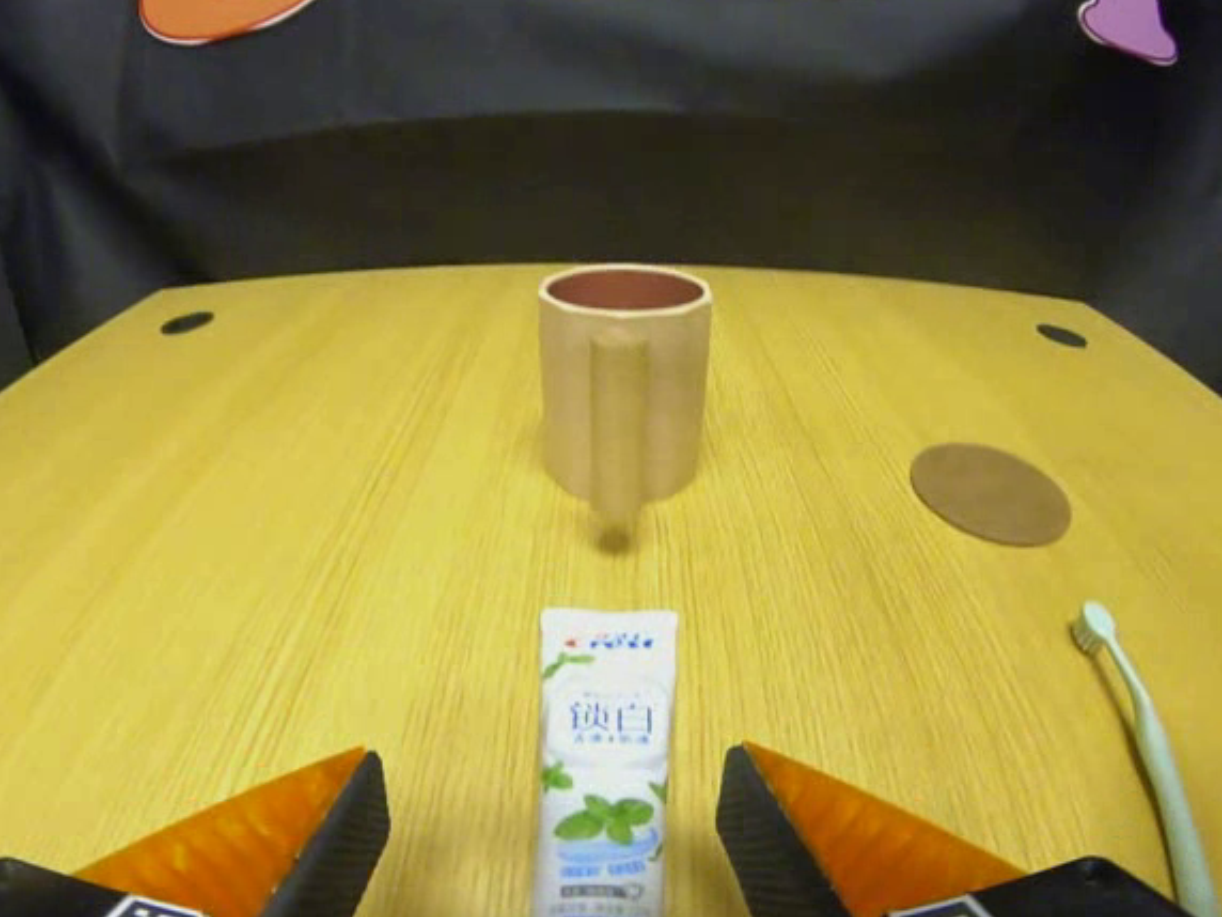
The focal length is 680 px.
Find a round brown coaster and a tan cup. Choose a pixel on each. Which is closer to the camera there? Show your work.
Round brown coaster: pixel (990, 494), depth ≈ 29.9 cm
Tan cup: pixel (622, 381), depth ≈ 24.5 cm
Compare the depths: 24.5 < 29.9
Closer: tan cup
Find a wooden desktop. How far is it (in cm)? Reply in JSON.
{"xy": [231, 563], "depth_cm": 27.0}
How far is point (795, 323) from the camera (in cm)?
48.5
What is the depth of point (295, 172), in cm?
56.4
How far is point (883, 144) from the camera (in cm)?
50.4
